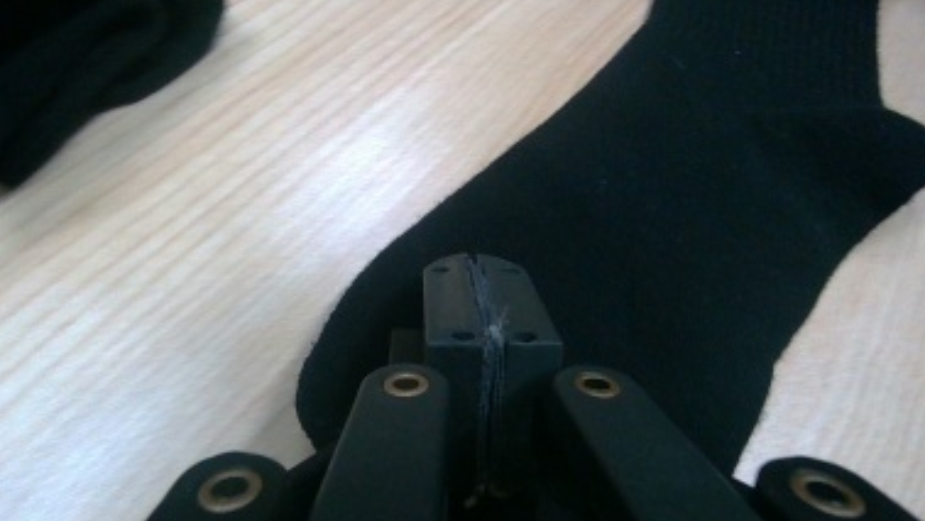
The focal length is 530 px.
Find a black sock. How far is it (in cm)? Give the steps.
Location: (681, 204)
Edges: (521, 139), (764, 398)
Size in pixels = √((764 - 521)² + (398 - 139)²) = 355 px
True size ≈ 8.3 cm
Distance from the camera = focal length × true size / size in pixels = 530 × 8.3 / 355 = 12.4 cm
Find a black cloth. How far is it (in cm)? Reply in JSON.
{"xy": [23, 57], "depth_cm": 10.8}
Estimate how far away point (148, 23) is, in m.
0.125
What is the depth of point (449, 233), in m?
0.110
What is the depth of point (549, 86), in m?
0.153
